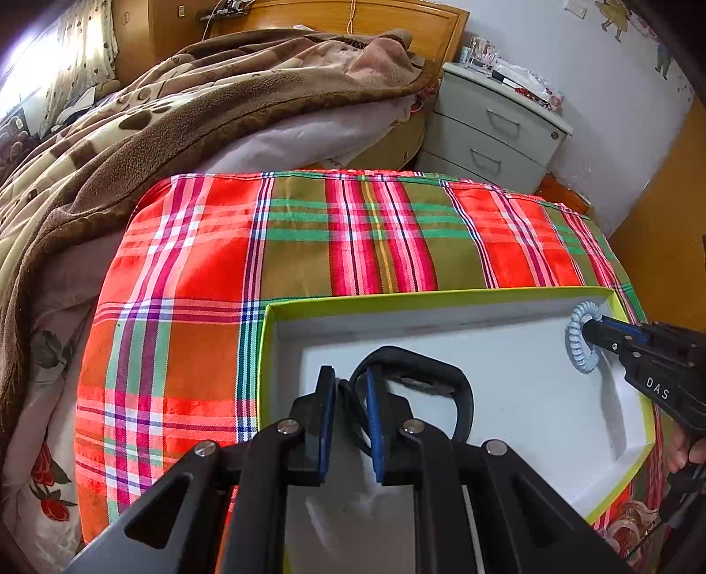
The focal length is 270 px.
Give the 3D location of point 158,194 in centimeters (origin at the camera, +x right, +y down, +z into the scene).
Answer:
(-16.1, -9.3, 17.5)

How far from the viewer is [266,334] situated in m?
0.107

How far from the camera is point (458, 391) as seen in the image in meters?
0.121

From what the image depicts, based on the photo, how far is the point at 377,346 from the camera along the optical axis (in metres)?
0.140

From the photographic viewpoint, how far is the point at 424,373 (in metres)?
0.123

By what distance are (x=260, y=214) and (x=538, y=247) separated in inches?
9.42

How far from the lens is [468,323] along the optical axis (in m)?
0.152

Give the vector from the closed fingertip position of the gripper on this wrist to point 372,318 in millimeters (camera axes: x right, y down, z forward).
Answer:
(11, -28, 2)

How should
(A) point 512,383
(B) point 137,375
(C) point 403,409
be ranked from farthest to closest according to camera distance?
(A) point 512,383
(B) point 137,375
(C) point 403,409

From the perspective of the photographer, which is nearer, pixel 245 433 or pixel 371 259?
pixel 245 433

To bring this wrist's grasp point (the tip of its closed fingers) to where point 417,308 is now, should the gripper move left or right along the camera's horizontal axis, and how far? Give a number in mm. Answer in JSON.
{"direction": "right", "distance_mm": 34}

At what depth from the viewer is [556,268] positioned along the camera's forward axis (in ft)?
0.648

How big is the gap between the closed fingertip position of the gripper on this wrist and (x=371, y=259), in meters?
0.075

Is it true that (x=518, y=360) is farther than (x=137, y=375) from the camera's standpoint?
Yes

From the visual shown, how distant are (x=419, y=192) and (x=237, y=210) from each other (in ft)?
0.485

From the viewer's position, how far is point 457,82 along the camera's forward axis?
1.663ft

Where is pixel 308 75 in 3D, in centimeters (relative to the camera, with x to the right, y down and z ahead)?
(-7.1, -40.1, 34.9)

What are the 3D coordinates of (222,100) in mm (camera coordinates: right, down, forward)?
(-176, -281, 268)

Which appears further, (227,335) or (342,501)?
(227,335)

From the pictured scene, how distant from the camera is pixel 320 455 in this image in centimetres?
6.7

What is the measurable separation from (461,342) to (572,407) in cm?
10.4

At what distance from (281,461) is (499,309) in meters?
0.142

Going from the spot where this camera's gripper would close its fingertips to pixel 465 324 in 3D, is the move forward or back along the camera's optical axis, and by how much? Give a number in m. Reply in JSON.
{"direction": "forward", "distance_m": 0.021}

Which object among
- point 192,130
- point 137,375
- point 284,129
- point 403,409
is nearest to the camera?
point 403,409

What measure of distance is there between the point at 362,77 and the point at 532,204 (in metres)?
0.475

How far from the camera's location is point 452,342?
146 millimetres

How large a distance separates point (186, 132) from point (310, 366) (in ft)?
1.081
